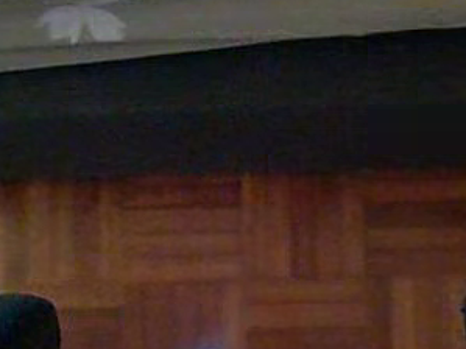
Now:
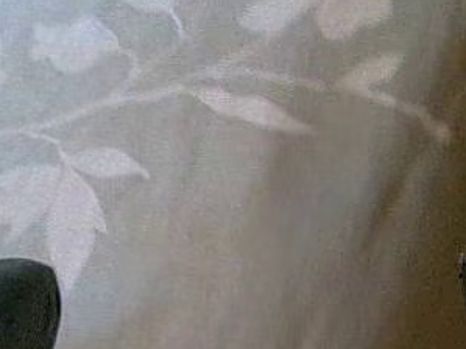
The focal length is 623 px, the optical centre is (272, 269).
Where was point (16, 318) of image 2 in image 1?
on the gripper
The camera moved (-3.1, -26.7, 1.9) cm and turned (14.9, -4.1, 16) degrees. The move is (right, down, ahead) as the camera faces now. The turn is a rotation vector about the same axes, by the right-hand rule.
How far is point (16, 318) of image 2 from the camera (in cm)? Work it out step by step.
Match in image 1: it moves with the camera, so can't triangulate
Depth ≈ 8.5 cm
